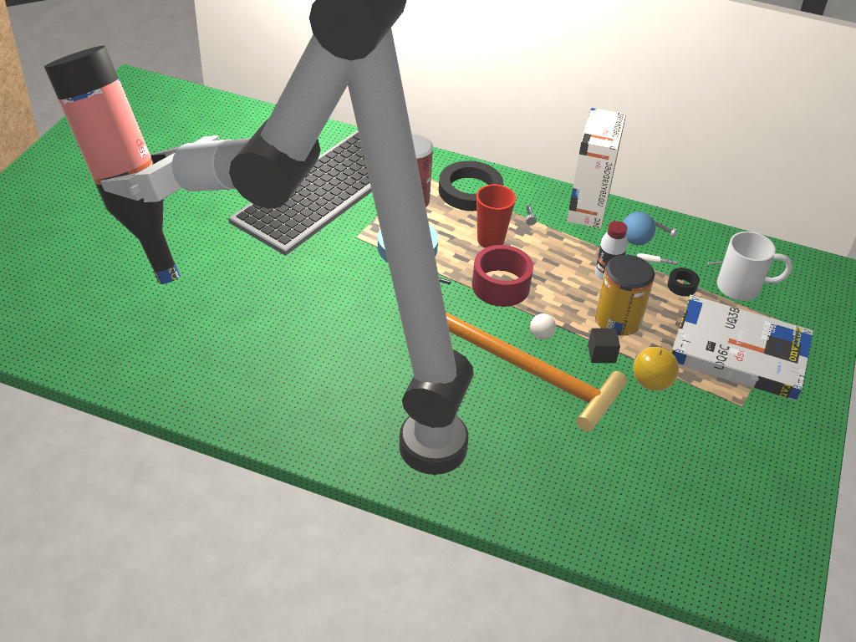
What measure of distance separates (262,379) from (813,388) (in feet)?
2.713

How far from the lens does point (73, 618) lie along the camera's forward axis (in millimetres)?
2023

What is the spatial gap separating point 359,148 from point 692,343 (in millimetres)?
715

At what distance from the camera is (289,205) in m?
1.834

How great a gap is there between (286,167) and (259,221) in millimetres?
679

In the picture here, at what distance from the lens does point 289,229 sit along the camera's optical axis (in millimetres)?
1790

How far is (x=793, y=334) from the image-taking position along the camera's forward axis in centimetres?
165.6

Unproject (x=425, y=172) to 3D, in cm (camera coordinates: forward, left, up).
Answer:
(180.7, 0.4, 25.0)

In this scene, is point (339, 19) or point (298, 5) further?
point (298, 5)

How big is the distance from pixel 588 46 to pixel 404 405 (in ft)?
3.316

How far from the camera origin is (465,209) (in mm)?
1869

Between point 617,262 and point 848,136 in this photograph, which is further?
point 848,136

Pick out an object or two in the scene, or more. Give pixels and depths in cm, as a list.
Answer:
- mug (749, 266): 169.5 cm
- ball (639, 228): 179.1 cm

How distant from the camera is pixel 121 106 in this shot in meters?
1.294

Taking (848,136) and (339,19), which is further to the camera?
(848,136)

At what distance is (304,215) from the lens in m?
1.817

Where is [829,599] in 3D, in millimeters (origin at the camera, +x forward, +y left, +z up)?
(2133, -800, -555)

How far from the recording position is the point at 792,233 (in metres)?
2.203
